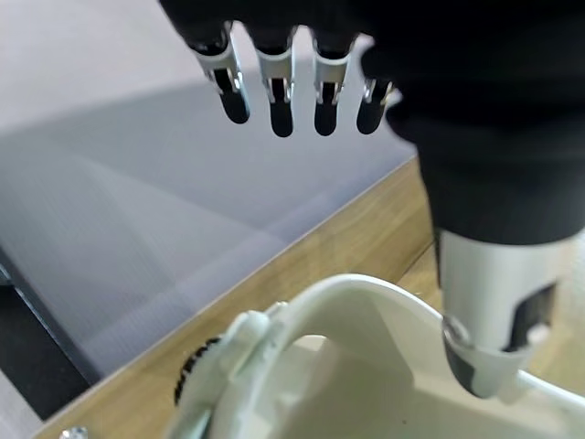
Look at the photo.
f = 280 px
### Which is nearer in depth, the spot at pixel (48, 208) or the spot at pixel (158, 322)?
Comparing how far the spot at pixel (48, 208) and the spot at pixel (158, 322) are from the camera, the nearer is the spot at pixel (48, 208).

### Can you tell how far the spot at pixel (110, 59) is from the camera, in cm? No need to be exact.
From where the picture was taken, the spot at pixel (110, 59) is about 35 cm away.

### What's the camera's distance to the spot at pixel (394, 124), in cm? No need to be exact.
The range from the camera to the spot at pixel (394, 124) is 6 cm.

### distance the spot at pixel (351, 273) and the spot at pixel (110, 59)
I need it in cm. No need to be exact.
The spot at pixel (351, 273) and the spot at pixel (110, 59) are 40 cm apart.

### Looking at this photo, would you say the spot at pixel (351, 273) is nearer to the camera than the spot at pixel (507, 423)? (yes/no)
No.

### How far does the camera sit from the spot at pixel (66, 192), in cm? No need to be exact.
As far as I can tell, the spot at pixel (66, 192) is 36 cm from the camera.

